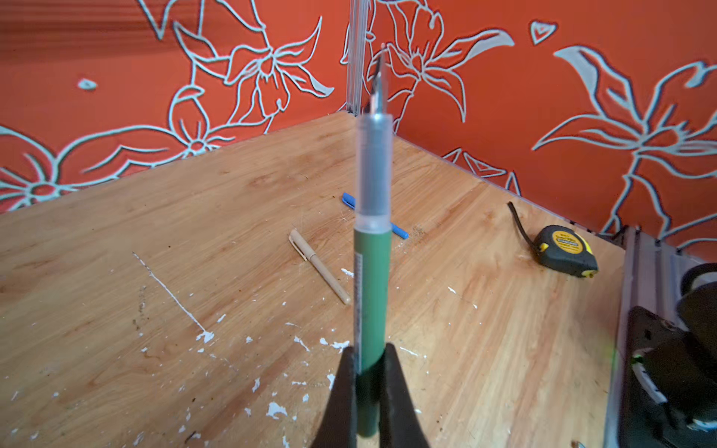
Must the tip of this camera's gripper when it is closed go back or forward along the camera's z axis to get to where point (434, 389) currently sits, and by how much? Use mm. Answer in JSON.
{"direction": "forward", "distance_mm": 162}

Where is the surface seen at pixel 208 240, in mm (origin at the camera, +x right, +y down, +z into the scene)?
(-227, 35, 364)

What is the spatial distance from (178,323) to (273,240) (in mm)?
144

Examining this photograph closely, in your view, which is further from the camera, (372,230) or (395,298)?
(395,298)

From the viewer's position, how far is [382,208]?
74 millimetres

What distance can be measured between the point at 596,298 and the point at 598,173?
25.6cm

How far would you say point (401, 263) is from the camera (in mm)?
367

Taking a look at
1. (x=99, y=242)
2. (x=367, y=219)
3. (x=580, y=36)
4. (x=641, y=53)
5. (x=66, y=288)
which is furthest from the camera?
(x=580, y=36)

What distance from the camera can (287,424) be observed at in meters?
0.225

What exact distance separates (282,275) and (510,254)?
34.8 cm

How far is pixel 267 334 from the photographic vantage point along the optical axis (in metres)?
0.279

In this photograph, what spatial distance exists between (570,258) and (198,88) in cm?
70.7

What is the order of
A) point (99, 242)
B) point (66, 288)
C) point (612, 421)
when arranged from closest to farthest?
point (612, 421) → point (66, 288) → point (99, 242)

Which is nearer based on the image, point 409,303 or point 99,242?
point 409,303

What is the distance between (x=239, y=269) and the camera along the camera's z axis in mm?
335

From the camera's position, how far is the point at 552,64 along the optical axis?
46.5 cm

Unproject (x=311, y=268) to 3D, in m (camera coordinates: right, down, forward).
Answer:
(-0.073, 0.069, 0.347)

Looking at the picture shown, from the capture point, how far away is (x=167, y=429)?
216mm

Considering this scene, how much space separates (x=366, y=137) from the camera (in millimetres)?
70

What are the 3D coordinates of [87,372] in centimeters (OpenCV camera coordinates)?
(-26.4, 14.0, 23.9)

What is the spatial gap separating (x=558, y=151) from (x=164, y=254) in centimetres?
70.9

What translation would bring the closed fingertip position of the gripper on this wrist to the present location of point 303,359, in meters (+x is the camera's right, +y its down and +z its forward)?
(-0.064, 0.091, 0.170)

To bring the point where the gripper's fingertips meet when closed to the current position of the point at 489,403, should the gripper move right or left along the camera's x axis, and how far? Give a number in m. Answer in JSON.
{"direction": "right", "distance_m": 0.125}

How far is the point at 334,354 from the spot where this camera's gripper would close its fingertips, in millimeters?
200

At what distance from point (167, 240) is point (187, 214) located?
5.3 cm

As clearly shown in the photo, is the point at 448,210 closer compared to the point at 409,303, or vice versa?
the point at 409,303

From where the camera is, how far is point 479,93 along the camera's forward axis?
0.569m
